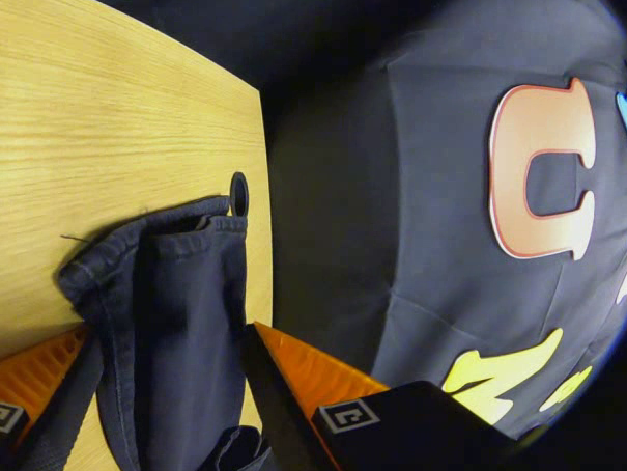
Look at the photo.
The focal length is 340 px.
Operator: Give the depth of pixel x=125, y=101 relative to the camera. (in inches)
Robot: 5.3
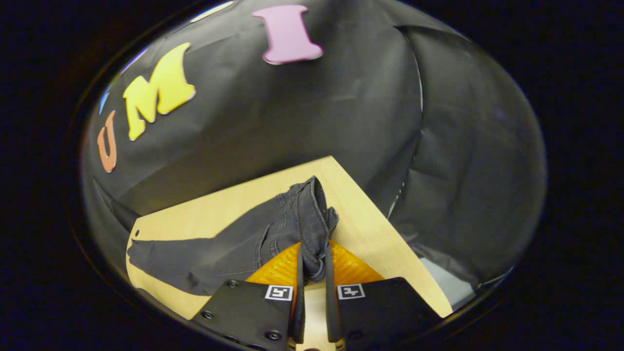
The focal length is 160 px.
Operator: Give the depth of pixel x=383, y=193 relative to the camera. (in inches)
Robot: 28.8
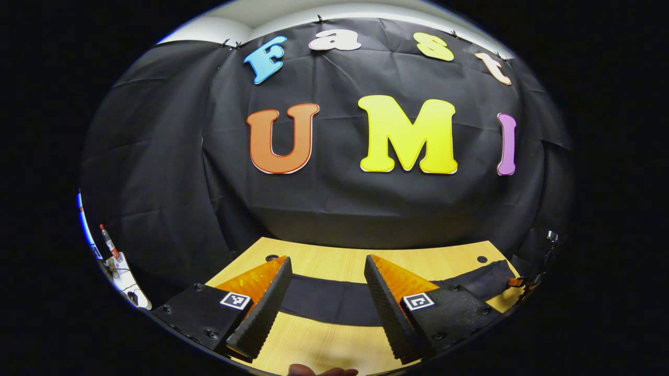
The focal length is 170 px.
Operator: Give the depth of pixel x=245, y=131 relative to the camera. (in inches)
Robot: 23.8
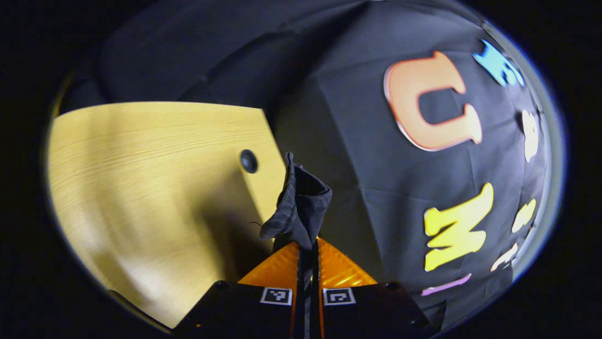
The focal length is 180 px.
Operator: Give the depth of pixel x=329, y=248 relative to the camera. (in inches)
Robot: 4.8
